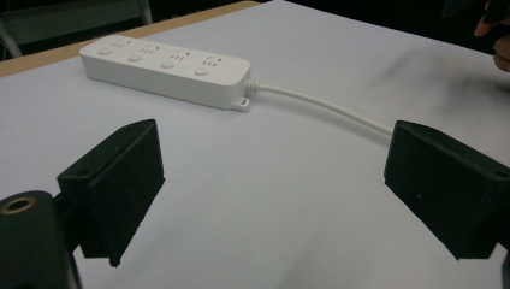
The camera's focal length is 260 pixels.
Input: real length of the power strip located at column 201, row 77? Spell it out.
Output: two hundred millimetres
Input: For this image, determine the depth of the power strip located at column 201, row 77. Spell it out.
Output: two hundred eighty-one millimetres
